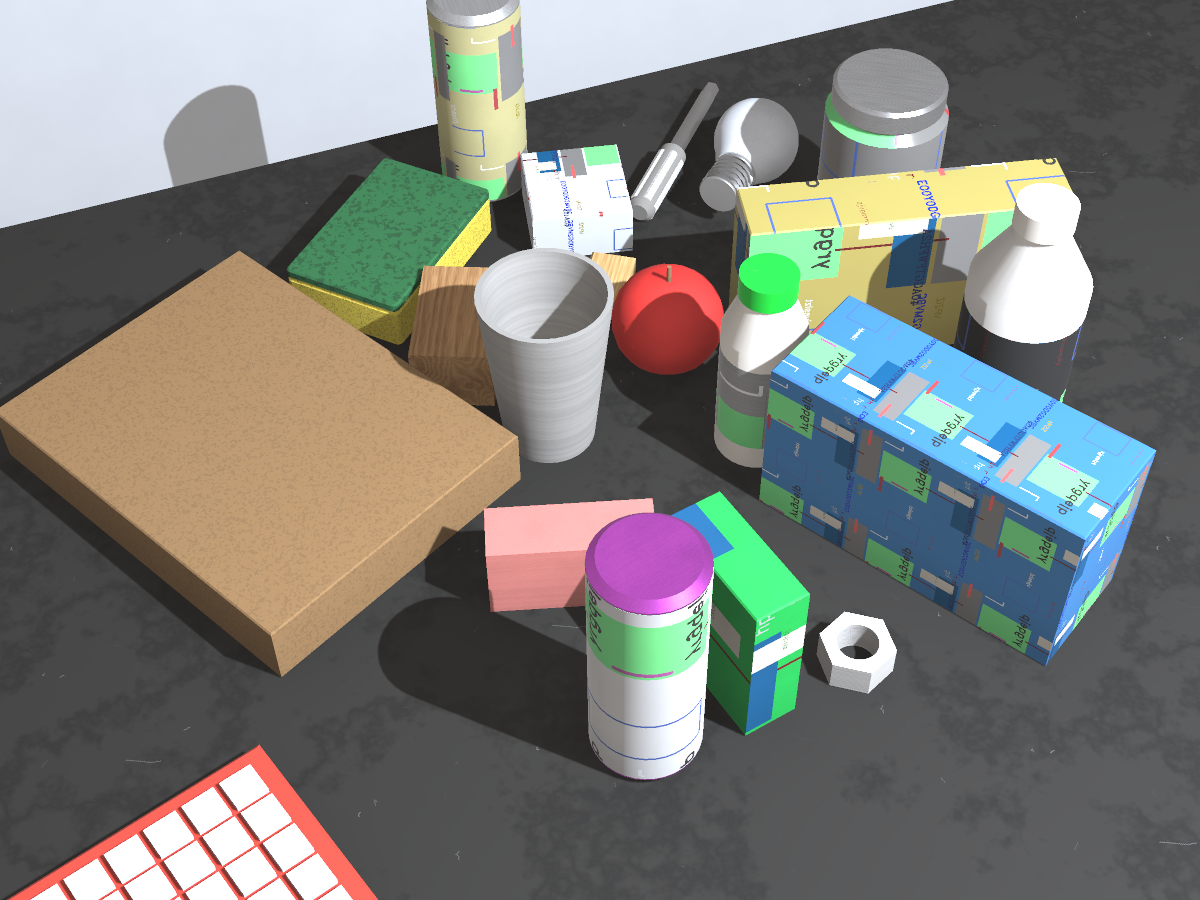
How far away does the can at <479, 91> sit from the point where this was shot? I need it in inches. Tell me briefly. -> Estimated at 39.4 inches.
How far is the box at <950, 475> from me, looking through this camera? I need it in inches. Tell me briefly. -> 31.3 inches from the camera.
Work out how far the box at <950, 475> is from the bottle at <1029, 293>. I need it in inches. Tell me briefly. -> ~4.2 inches
Is the point at <797, 648> at a shallower depth than the point at <518, 321>? Return a boolean. -> True
